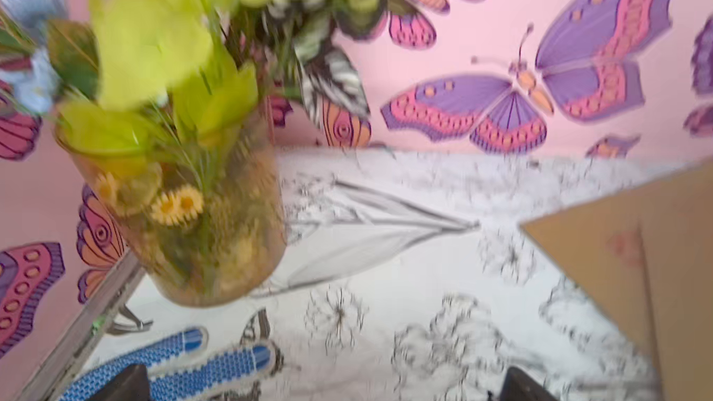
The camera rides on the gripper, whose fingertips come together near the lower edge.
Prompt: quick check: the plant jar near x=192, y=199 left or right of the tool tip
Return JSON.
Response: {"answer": "left"}

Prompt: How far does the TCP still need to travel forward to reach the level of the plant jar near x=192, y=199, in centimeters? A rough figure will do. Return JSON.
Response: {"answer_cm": 15}

